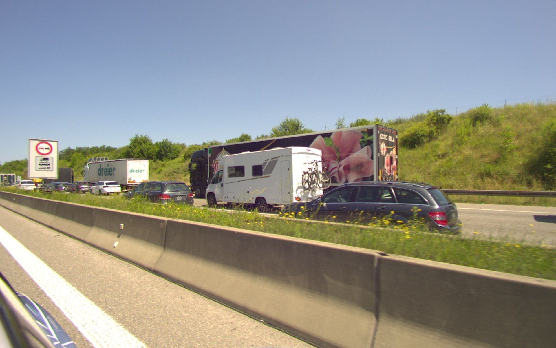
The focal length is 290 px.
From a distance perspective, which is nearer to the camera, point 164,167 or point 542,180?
point 542,180

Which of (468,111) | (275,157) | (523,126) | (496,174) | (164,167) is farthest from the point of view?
(164,167)

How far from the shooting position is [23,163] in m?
14.6

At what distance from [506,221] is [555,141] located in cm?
2069

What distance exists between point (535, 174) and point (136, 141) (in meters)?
71.8

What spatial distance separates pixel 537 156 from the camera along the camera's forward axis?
19.0 m

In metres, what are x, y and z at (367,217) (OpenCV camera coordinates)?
(2.09, 0.95, 6.45)

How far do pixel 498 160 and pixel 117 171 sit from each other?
124 feet

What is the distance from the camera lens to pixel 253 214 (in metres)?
12.2

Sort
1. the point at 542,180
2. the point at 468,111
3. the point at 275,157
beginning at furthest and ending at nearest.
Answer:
the point at 468,111 > the point at 542,180 > the point at 275,157

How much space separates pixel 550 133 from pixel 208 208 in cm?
2150

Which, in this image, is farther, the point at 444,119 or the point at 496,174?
the point at 444,119

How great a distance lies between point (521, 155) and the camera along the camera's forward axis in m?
20.8

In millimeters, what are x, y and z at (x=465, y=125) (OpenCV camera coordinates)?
(17764, -4294, 26810)

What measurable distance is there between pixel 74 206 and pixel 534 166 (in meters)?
25.4

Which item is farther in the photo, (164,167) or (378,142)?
(164,167)

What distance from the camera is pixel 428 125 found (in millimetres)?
27961

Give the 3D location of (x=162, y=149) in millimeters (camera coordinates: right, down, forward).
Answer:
(-22782, -4697, 59227)

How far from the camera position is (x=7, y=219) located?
1132cm

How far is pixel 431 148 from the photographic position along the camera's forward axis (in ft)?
83.0

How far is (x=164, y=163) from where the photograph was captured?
5677 centimetres

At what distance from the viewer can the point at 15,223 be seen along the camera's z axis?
10282 mm

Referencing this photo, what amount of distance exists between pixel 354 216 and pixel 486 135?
24162mm
